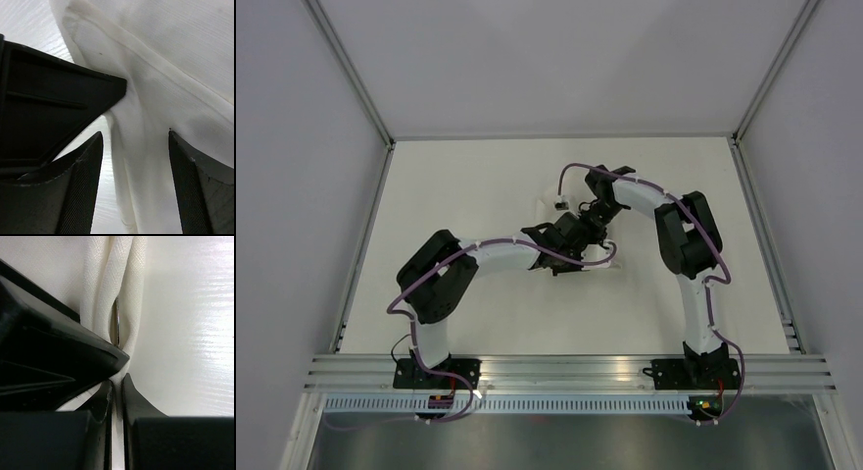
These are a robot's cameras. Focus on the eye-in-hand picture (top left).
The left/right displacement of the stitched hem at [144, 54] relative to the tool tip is 0.7 centimeters right.
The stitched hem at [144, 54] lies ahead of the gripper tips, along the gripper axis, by 3.8 centimeters.
